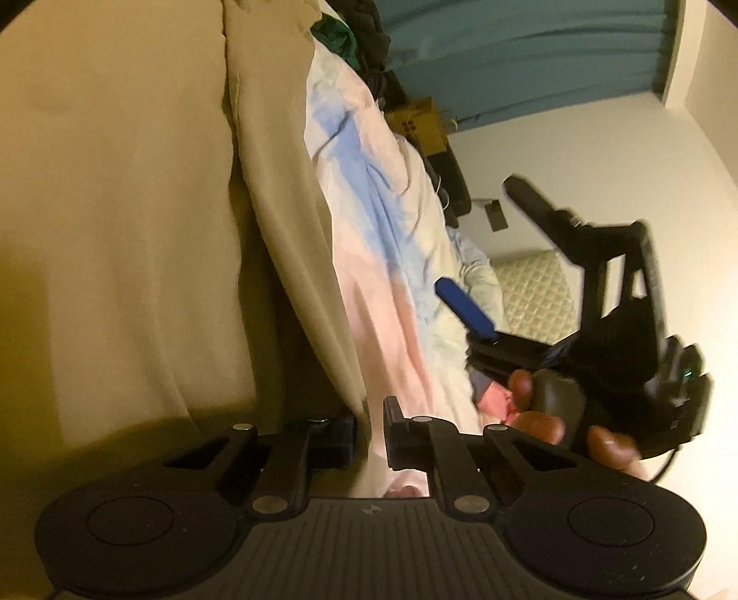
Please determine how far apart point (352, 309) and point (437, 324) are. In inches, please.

About 14.3 in

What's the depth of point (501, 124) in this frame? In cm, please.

About 169.3 cm

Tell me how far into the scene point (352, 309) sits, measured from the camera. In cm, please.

About 33.2 cm

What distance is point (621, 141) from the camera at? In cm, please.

About 137.5 cm

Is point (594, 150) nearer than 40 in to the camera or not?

No

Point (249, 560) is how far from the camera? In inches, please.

About 1.7 in

